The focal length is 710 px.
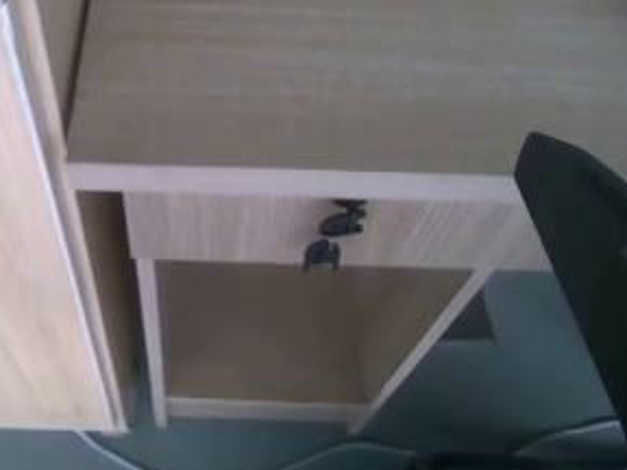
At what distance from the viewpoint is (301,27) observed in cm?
47.6

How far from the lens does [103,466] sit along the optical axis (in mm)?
991

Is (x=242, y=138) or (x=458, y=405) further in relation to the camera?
(x=458, y=405)

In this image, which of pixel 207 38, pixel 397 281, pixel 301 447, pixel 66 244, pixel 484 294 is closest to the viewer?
pixel 207 38

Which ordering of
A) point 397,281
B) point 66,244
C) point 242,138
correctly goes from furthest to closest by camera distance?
1. point 397,281
2. point 66,244
3. point 242,138

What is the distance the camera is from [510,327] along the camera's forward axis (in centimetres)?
122.1

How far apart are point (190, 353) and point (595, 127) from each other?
0.641 meters

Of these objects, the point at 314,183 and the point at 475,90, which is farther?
the point at 475,90

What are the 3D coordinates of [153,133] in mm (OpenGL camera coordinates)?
(-93, 59, -412)

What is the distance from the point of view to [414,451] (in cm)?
109.7

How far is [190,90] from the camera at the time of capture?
434 millimetres

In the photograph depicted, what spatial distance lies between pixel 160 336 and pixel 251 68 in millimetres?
361

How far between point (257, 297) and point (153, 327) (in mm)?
341

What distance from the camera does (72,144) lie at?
40.0cm

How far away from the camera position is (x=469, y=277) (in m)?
0.635

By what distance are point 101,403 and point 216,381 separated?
17.4 centimetres

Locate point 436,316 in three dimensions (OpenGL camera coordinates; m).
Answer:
(0.110, -0.076, -0.714)

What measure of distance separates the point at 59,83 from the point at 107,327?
12.83 inches

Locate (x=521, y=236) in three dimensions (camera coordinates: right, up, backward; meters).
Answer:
(0.139, 0.000, -0.536)

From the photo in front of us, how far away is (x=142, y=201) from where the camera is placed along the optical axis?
45.8cm

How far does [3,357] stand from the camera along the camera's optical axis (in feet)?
2.280

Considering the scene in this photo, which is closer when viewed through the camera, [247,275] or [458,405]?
[247,275]

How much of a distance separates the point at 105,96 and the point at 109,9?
7.5 centimetres
